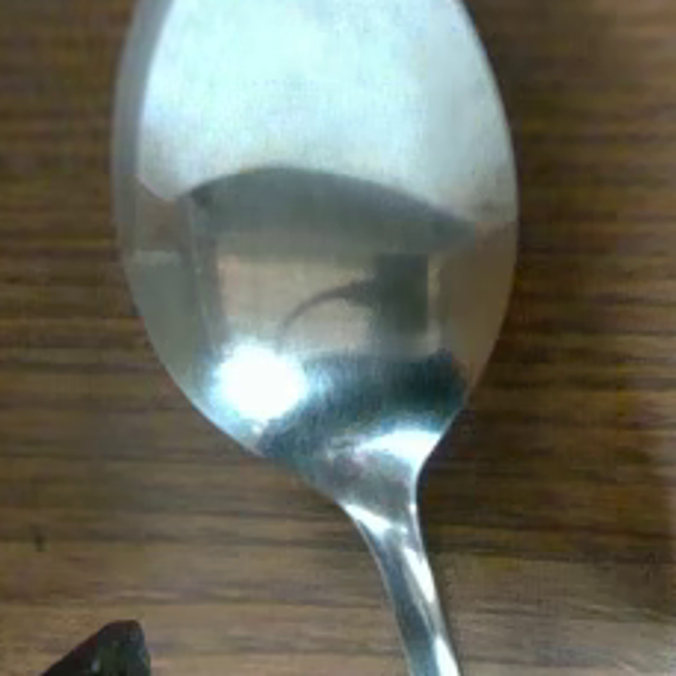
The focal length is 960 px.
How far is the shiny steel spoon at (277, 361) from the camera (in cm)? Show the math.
Real span ≈ 3.3 cm
Edge pixels: (160, 361), (485, 361)
Apparent span = 485 − 160 = 325 px
Depth = focal length × real span / apparent span = 960 × 3.3 / 325 = 9.7 cm
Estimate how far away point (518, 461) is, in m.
0.107
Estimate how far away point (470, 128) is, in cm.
9.3
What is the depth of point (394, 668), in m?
0.111
